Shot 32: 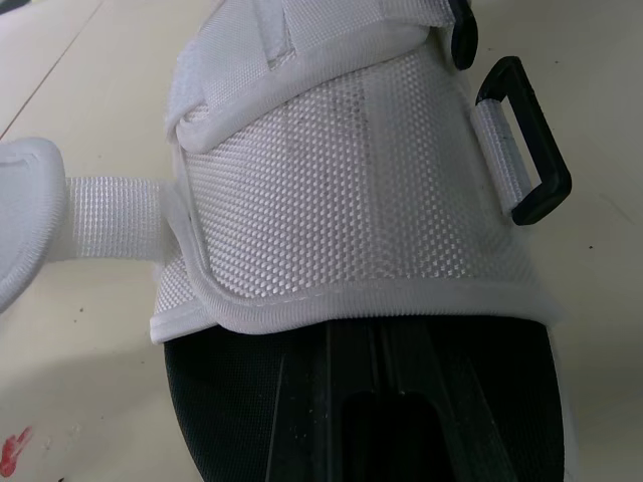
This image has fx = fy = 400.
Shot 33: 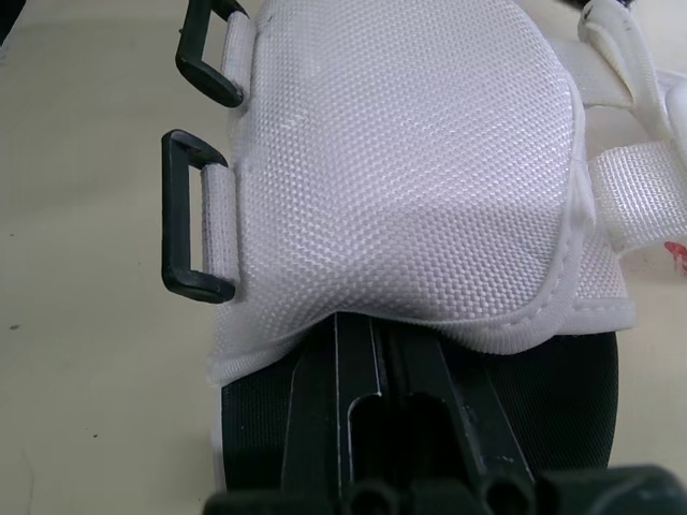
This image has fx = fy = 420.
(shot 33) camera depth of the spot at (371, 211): 7 cm
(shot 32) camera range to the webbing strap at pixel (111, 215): 10 cm
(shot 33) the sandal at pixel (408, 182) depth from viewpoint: 7 cm
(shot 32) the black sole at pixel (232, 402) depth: 9 cm
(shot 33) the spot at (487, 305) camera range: 7 cm
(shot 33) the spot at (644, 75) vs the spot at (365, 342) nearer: the spot at (365, 342)
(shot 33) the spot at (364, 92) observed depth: 8 cm
